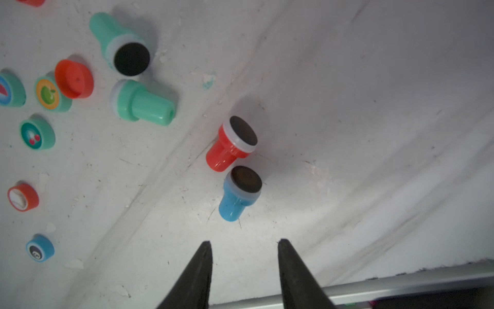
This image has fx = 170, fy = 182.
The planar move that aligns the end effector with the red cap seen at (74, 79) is 0.138 m to the left and 0.074 m up.
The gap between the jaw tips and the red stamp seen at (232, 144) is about 0.055 m.
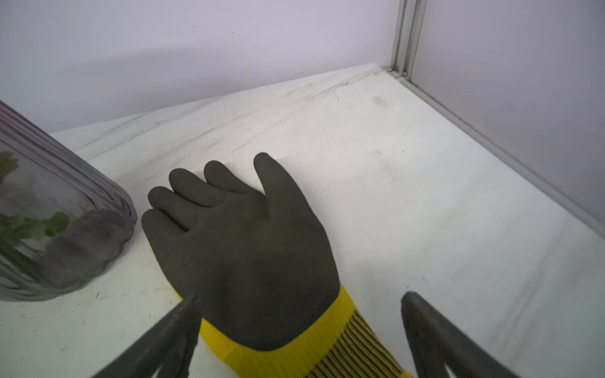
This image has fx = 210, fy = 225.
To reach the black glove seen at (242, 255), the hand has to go left.
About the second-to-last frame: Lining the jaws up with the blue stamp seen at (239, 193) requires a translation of 0.004 m to the left and 0.016 m up.
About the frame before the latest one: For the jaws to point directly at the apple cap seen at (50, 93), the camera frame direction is up.
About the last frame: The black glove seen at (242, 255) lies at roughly 0.151 m from the camera.
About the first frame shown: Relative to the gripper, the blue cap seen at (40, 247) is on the left.
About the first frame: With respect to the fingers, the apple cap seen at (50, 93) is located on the left.
